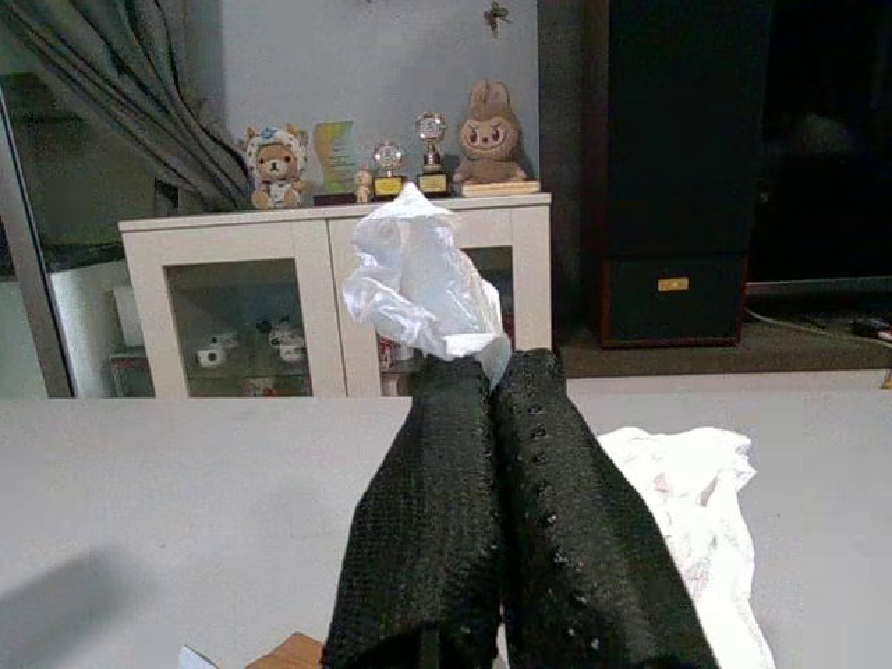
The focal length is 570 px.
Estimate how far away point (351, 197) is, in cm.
115.0
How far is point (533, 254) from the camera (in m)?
0.91
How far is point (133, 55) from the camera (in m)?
1.14
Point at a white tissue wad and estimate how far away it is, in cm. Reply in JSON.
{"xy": [423, 293], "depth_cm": 9.8}
